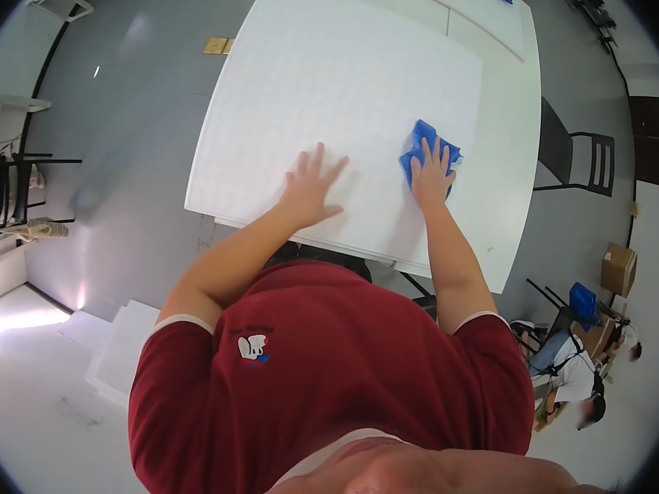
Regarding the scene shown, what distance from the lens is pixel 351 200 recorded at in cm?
50.6

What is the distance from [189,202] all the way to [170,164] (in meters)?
0.707

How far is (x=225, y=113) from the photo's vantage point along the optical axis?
42.1cm

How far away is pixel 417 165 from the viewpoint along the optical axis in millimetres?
464

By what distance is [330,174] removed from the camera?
0.415 m

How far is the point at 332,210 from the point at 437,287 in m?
0.222

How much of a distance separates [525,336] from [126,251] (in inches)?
105.58

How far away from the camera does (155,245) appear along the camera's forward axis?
3.442ft

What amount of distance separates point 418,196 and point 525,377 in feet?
1.243

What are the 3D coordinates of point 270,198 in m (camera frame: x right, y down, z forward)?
(-0.113, -0.094, 0.475)

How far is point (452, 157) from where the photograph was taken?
1.555ft

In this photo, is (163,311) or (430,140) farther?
(430,140)

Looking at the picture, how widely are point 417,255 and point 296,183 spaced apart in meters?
0.317

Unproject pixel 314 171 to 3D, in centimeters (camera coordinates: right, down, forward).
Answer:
(-2.5, -13.0, 42.2)

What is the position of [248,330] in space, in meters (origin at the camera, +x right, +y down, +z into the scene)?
(-0.067, 0.070, 0.196)

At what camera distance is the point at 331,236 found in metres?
0.521

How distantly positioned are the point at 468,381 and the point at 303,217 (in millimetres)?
318

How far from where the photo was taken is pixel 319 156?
426 mm

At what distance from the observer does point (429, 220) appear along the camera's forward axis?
17.83 inches
